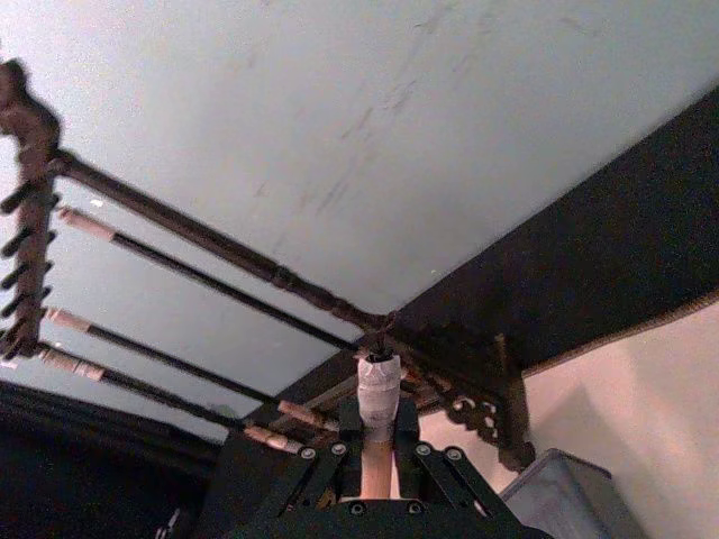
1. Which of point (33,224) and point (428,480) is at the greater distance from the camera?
Point (33,224) is the farther one.
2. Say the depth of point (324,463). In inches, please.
It's roughly 5.4 inches from the lens.
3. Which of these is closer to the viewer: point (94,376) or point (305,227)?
Point (94,376) is closer.
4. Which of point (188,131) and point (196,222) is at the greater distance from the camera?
That's point (188,131).
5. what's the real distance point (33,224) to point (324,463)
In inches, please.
roughly 8.5 inches
